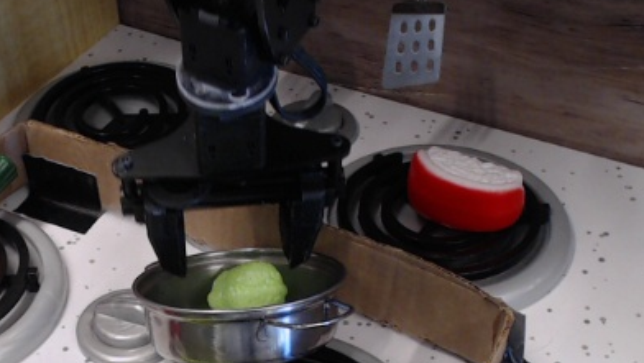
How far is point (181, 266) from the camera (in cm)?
46.9
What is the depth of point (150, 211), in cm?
43.5
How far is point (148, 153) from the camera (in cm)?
43.3
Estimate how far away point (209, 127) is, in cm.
40.2
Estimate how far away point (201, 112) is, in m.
0.395
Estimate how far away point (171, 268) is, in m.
0.470
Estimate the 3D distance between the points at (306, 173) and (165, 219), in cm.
6.5
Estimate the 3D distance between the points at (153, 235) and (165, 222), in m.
0.010
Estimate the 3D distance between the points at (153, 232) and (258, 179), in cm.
5.2
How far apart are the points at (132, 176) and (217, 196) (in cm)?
4.0
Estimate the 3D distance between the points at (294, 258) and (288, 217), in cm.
2.0
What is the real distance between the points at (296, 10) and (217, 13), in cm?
3.1
